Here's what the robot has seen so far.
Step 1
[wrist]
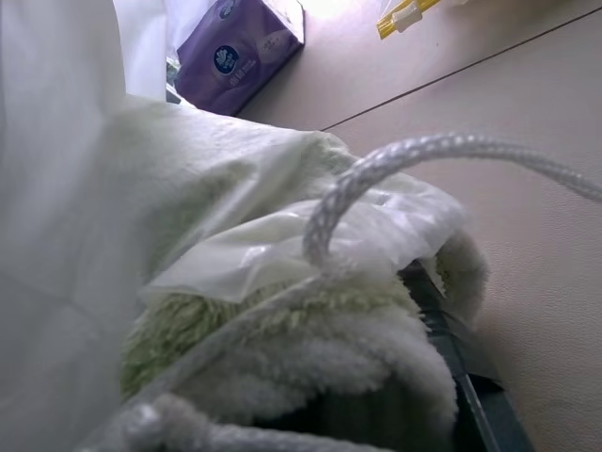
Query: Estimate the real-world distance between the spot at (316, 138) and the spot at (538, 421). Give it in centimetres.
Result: 8.4 centimeters.
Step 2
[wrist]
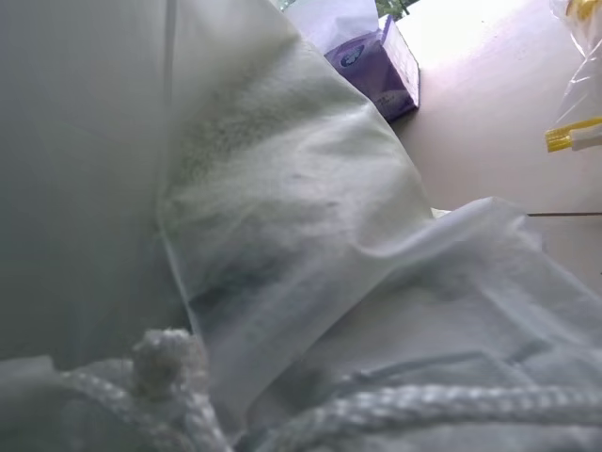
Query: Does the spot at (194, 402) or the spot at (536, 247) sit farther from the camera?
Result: The spot at (536, 247).
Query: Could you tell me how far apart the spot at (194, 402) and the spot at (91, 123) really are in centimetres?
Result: 6.1 centimeters.
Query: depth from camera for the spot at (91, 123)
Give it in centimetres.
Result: 8.0 centimeters.
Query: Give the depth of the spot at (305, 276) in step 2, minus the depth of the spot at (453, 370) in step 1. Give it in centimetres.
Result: 2.1 centimeters.
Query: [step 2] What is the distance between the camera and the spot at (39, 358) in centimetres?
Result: 7.2 centimeters.
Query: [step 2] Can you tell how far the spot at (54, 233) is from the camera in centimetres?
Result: 7.5 centimeters.
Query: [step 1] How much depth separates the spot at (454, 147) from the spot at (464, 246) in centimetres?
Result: 2.9 centimeters.
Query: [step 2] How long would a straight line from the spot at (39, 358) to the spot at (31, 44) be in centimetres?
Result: 6.3 centimeters.
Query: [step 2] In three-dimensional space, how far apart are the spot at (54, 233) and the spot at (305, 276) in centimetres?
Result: 5.2 centimeters.
